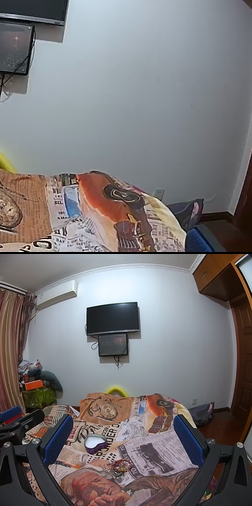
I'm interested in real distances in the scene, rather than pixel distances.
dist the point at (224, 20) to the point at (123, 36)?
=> Around 0.94 m.
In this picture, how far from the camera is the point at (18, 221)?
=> Around 0.70 m.
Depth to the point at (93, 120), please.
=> Around 1.70 m.
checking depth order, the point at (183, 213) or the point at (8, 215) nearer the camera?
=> The point at (8, 215).
